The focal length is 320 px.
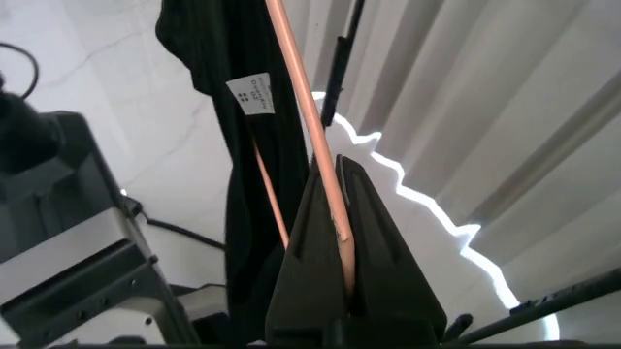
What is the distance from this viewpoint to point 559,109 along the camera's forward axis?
738mm

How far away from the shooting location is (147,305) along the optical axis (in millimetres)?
353

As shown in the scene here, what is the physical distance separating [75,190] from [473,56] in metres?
0.938

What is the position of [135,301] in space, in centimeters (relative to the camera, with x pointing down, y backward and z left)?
(14.8, -35.6, 19.9)

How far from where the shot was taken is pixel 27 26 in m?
1.791

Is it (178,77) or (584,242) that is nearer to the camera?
(584,242)

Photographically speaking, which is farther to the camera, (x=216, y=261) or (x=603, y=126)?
(x=216, y=261)

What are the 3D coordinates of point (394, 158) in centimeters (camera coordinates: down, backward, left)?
(-6.1, -124.2, -34.2)

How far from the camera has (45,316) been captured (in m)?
0.346

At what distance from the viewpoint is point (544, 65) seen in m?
0.723

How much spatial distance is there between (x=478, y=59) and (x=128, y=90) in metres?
1.556

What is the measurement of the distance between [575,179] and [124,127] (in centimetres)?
166.9

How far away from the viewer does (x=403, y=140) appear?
117.5 centimetres

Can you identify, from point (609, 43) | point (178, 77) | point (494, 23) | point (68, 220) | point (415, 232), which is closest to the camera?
point (68, 220)

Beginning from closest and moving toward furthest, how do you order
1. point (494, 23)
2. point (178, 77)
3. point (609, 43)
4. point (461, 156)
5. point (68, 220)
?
point (68, 220) < point (609, 43) < point (494, 23) < point (461, 156) < point (178, 77)

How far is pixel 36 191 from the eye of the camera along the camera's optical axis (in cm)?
39.9

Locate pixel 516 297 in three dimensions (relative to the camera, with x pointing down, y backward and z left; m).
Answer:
(0.394, -0.982, -0.664)

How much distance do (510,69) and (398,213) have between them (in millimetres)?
716

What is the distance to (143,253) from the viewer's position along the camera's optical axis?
38.7 centimetres

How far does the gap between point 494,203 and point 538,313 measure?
410 millimetres

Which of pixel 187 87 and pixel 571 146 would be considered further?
pixel 187 87

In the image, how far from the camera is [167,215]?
3.961 ft

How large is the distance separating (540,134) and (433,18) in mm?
437
